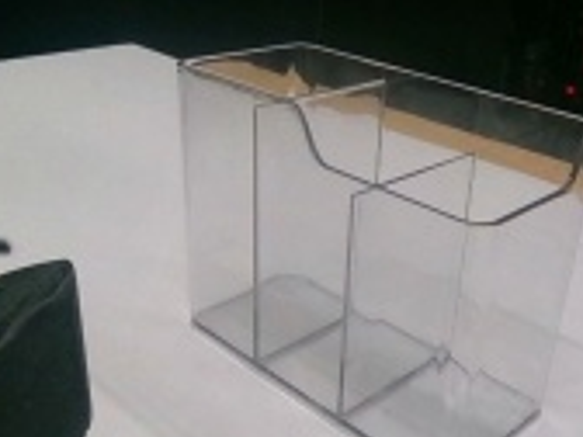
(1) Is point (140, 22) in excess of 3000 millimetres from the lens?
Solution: no
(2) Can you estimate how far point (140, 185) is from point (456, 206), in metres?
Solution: roughly 0.226 metres
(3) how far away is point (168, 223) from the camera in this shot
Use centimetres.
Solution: I'd estimate 38.3 centimetres.
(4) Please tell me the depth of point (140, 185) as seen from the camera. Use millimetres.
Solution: 425 millimetres from the camera.
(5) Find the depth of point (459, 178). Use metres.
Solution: Point (459, 178) sits about 0.240 metres away.
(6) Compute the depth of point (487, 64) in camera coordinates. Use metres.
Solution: Roughly 1.650 metres.
